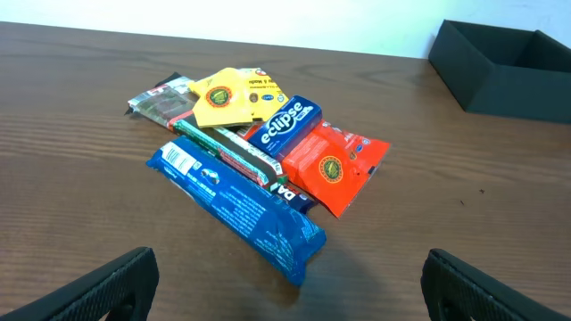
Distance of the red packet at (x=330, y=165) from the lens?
Roughly 0.294 metres.
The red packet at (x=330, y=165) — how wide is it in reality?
Roughly 0.077 metres.
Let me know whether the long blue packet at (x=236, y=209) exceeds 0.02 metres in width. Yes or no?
Yes.
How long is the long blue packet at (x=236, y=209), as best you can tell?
Roughly 0.166 metres.
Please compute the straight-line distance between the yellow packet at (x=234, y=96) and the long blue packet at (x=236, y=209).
Roughly 0.131 metres.
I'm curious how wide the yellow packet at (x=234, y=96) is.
Roughly 0.096 metres.
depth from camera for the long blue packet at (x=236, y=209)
Roughly 0.237 metres.
